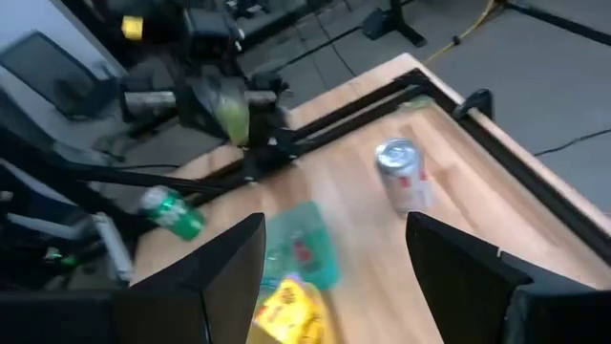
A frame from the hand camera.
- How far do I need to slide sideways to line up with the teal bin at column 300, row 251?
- Best guess: 3.0 centimeters left.
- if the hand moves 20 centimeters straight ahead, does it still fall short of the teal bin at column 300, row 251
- yep
